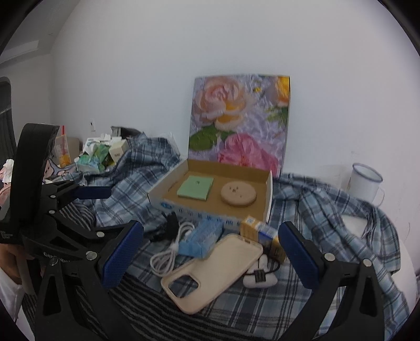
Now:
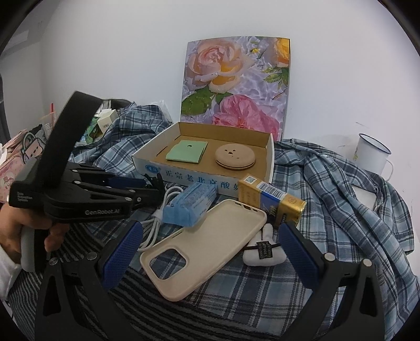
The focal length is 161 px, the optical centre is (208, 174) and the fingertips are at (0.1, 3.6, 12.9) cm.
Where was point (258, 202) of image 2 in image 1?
[256, 238]
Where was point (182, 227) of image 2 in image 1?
[194, 257]
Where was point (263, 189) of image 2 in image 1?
[260, 229]
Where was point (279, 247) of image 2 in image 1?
[271, 273]
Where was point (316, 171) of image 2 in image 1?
[309, 206]
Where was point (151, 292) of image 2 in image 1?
[171, 307]
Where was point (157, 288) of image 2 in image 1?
[176, 304]
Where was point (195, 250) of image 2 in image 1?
[205, 275]
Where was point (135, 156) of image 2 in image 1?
[151, 194]
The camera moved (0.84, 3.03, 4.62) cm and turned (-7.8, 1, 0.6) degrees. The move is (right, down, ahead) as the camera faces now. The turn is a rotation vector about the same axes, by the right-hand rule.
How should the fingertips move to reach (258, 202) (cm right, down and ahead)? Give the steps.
In image 1: (256, 238)
Lens distortion: too large to triangulate
Depth ≈ 18.4 cm
Right of the camera ≈ 6.0 cm
Down from the camera ≈ 3.3 cm
From the fingertips = (right, down, depth) − fingertips = (6.0, 3.3, 18.4) − (0.1, 3.6, 12.9) = (5.9, -0.3, 5.5) cm
Between the fingers? no
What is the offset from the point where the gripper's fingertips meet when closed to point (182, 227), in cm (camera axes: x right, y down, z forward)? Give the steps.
In image 1: (194, 257)
Lens distortion: noticeable, but triangulation still works here
With the camera's turn undone = (194, 257) rotated by (7.8, -1, -0.6) degrees = (193, 231)
Parallax in x = 193 − 182 = 11 px
Pixels from centre = 193 − 208 = -15 px
Depth = (focal length × move right − pixels from centre × move ahead) ÷ parallax = (161 × 0.84 − (-15) × 4.62) ÷ 11 = (135.24 − (-69.3)) ÷ 11 = 204.54 ÷ 11 = 18.6 cm
Right of the camera ≈ -3.1 cm
Down from the camera ≈ 6.4 cm
From the fingertips = (right, down, depth) − fingertips = (-3.1, 6.4, 18.6) − (0.1, 3.6, 12.9) = (-3.2, 2.8, 5.7) cm
Between the fingers? no
